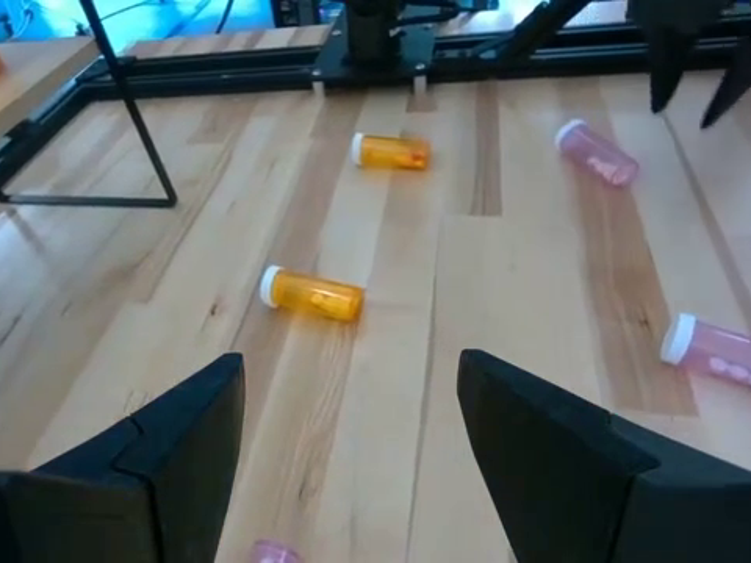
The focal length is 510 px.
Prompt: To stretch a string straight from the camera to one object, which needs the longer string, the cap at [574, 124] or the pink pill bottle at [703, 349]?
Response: The cap.

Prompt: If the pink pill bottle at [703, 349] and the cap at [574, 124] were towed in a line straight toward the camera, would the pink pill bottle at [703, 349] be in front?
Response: Yes.

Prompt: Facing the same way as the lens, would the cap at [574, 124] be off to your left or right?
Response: Right.

